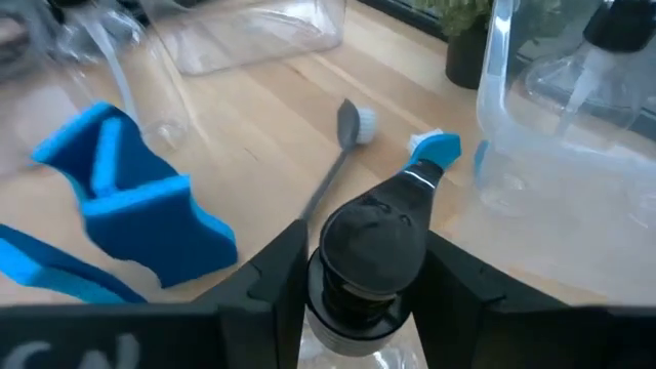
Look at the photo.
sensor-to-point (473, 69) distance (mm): 369
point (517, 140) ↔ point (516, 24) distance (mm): 166
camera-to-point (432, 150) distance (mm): 308
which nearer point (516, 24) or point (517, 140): point (517, 140)
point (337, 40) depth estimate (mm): 468
